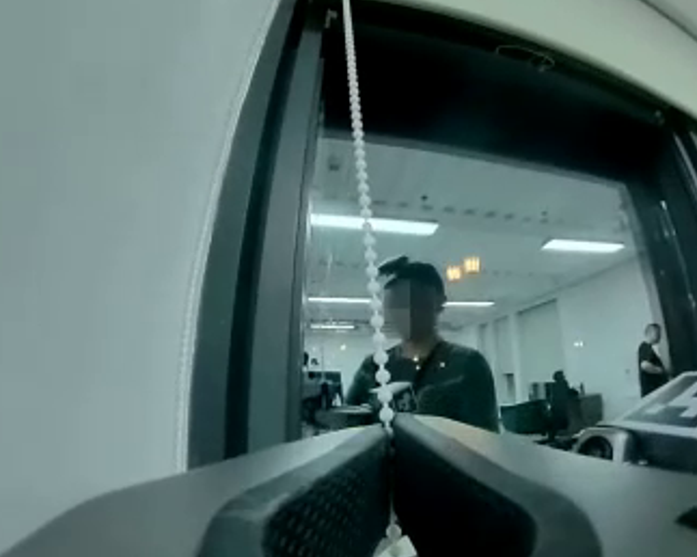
<question>How far is the spot at (x=477, y=117) from me, looking through this camera?</question>
<answer>54.3 centimetres</answer>
<question>Measure how far the spot at (x=212, y=480) and the spot at (x=316, y=74) are from each other.</question>
<answer>43.2 centimetres</answer>
<question>Please tell me the depth of the spot at (x=316, y=74) as seen from the camera.</question>
<answer>37.3 centimetres</answer>
